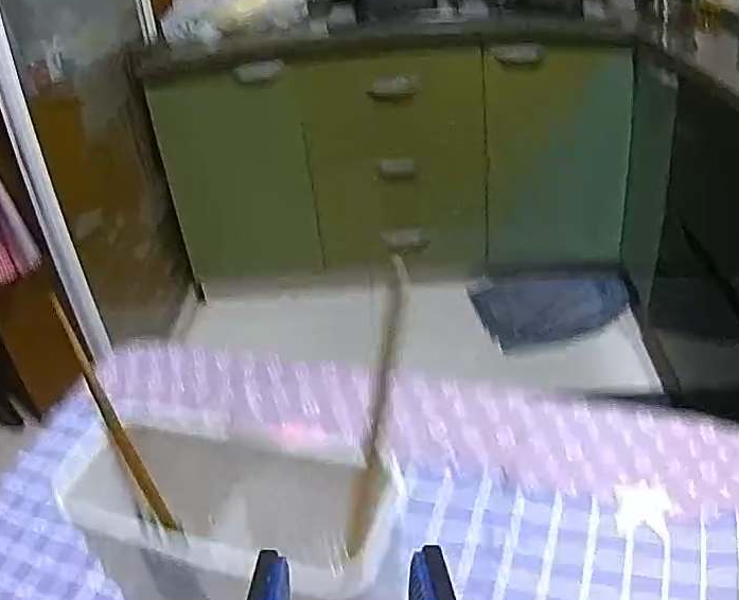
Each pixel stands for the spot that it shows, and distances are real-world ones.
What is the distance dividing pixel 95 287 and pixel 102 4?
737 mm

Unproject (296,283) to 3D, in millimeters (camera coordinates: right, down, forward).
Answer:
(-221, -52, 1985)

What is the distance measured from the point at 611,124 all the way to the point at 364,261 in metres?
0.81

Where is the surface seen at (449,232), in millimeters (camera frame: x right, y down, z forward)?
(226, -195, 1858)

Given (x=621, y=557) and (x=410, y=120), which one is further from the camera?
(x=410, y=120)

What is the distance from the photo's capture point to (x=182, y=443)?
28.5cm

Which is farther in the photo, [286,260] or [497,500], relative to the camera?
[286,260]

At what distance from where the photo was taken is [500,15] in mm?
1566

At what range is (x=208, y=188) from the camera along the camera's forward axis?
1.79m

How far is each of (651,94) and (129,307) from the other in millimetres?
1385

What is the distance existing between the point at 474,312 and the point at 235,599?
1687 millimetres

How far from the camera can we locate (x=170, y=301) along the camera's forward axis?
1.82 m

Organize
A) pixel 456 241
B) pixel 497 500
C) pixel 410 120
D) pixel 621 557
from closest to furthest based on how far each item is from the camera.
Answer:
pixel 621 557 < pixel 497 500 < pixel 410 120 < pixel 456 241

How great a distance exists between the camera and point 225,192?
70.93 inches

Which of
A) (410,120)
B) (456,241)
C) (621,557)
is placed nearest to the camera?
(621,557)

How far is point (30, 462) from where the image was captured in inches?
19.37

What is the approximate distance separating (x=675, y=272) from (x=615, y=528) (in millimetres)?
1200

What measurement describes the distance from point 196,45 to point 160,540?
66.90 inches

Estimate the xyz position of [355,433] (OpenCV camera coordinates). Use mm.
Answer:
(-10, 100, 486)

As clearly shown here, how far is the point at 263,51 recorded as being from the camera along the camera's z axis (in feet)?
5.16

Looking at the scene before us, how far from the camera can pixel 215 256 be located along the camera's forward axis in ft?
6.35

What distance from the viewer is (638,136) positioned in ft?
5.19

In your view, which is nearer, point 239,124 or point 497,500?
point 497,500
